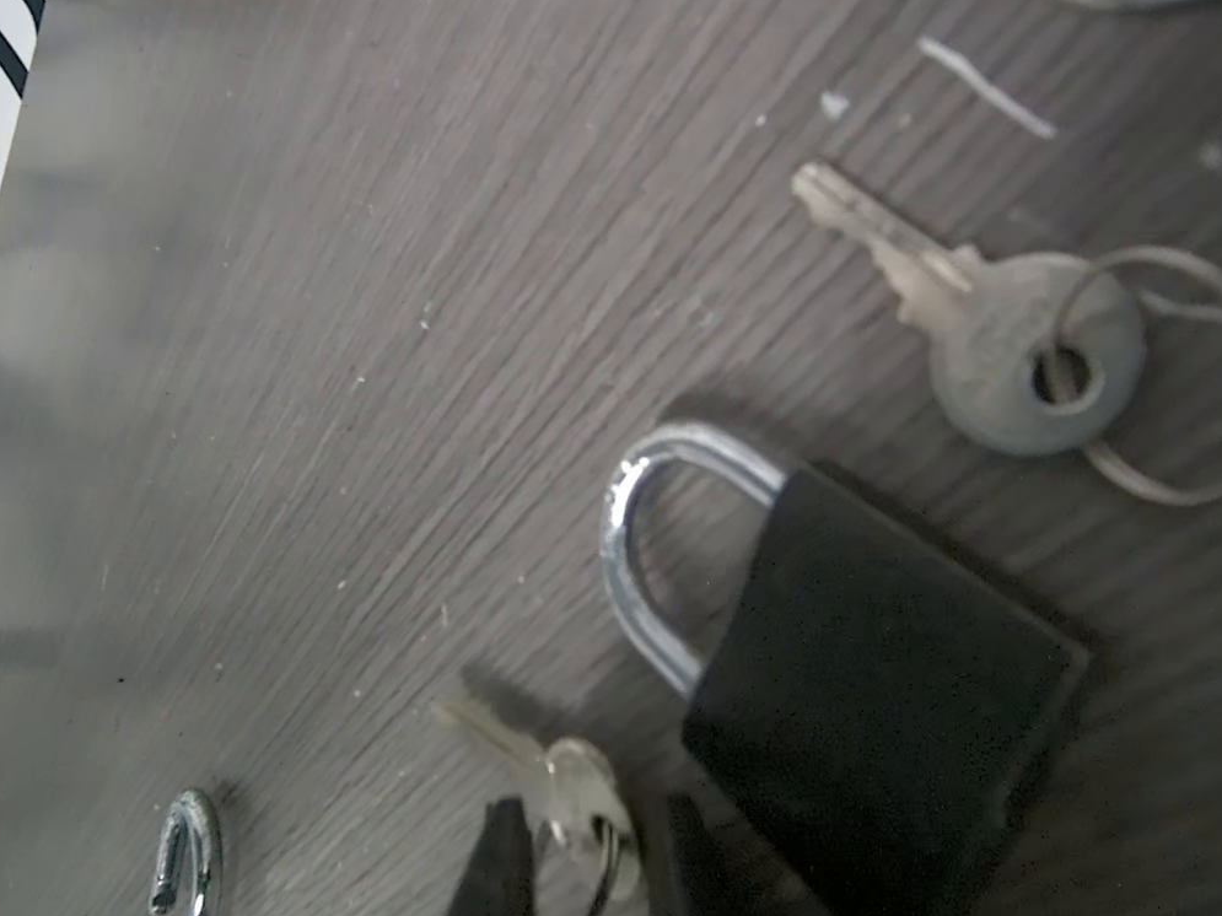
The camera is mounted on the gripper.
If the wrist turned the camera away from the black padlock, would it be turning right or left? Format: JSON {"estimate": "left"}
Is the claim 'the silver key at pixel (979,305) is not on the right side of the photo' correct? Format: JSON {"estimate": "no"}
